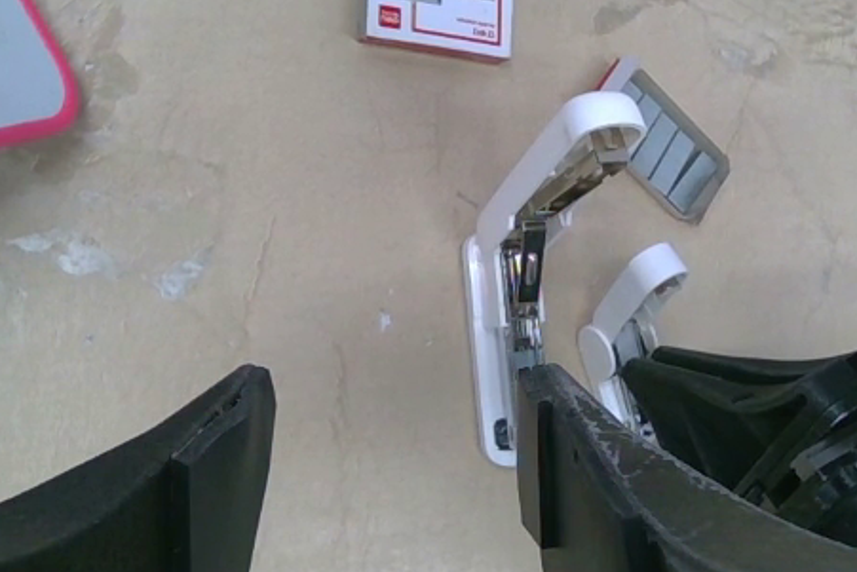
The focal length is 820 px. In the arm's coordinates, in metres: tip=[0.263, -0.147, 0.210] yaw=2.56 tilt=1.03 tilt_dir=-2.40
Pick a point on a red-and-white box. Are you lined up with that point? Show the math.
Red-and-white box: pixel (438, 10)
Where the gripper would land if it went straight down: (243, 375)
Offset right in the picture ≈ 0.075 m
Offset up in the picture ≈ 0.159 m
Picture right, in the arm's axes = (cos(yaw), sin(yaw)) = (cos(2.56), sin(2.56)) = (-0.836, 0.549)
Picture up, in the arm's axes = (-sin(yaw), cos(yaw)) = (-0.549, -0.836)
Move = offset right × picture right + offset up × picture up = 0.075 × (-0.836, 0.549) + 0.159 × (-0.549, -0.836) = (-0.150, -0.092) m
New position = tip + move = (0.263, -0.147) + (-0.150, -0.092) = (0.113, -0.239) m
Distance to move = √((-0.150)² + (-0.092)²) = 0.176 m
Lined up (within 0.02 m)? 0.176 ≥ 0.02, so no
